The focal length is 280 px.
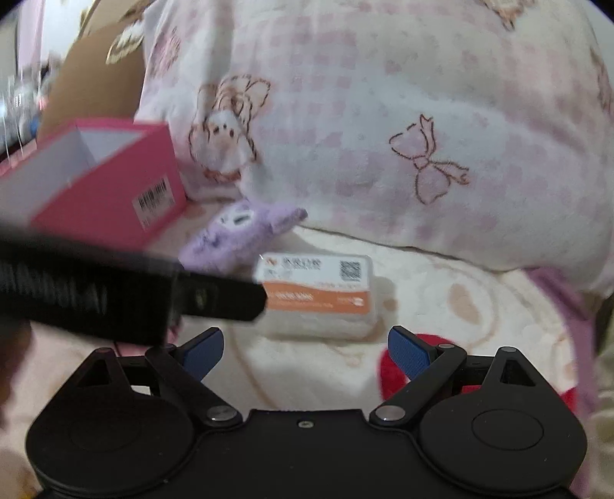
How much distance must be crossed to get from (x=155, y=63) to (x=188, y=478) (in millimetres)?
462

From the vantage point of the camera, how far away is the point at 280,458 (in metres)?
0.045

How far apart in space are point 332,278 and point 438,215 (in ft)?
0.370

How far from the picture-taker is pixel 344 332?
0.191 m

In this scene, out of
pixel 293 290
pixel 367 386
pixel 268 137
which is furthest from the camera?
pixel 268 137

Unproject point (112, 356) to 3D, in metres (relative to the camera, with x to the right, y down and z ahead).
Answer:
(-0.063, 0.029, 0.075)

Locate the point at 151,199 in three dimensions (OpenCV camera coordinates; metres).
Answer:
(-0.155, -0.068, 0.254)

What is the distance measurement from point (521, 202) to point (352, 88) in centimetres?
17.9

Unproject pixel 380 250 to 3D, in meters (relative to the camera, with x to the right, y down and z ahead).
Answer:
(0.067, -0.014, 0.250)

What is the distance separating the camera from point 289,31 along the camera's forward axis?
22.7 cm

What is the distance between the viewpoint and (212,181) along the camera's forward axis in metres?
0.304

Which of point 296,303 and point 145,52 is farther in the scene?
point 145,52

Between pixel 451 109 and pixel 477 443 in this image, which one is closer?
pixel 477 443

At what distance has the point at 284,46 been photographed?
23.5 cm

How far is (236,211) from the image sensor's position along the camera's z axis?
0.230m

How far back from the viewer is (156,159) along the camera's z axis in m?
0.240

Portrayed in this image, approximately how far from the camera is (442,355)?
8.5 cm

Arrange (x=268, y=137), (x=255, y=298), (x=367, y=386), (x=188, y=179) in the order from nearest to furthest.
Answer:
(x=255, y=298)
(x=367, y=386)
(x=268, y=137)
(x=188, y=179)

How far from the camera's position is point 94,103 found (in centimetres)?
41.3

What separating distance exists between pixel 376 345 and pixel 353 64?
245 millimetres

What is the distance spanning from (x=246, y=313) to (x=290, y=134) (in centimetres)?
20.4

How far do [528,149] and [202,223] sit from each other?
0.319 meters
